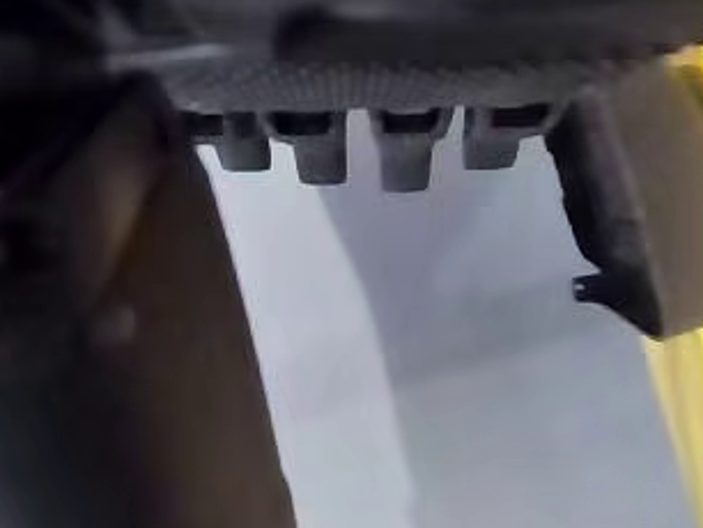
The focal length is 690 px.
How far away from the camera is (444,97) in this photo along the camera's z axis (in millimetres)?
80

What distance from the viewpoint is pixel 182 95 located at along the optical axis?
2.91 inches

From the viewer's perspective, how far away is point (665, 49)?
2.68 inches

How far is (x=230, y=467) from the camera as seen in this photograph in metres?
0.069

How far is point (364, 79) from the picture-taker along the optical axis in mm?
71

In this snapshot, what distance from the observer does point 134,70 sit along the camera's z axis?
0.193 feet

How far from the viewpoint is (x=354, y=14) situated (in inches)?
2.26

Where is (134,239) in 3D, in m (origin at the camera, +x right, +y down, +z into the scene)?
(-0.018, -0.002, 0.056)

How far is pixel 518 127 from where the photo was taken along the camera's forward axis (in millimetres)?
115

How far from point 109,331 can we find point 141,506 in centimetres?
1.6

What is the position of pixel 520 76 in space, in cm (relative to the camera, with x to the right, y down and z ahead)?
(1.7, -1.9, 7.3)

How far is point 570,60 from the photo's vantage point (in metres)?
0.068

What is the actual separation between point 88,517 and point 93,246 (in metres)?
0.022

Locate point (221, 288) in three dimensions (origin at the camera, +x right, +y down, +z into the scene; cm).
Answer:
(-1.3, 0.3, 7.0)
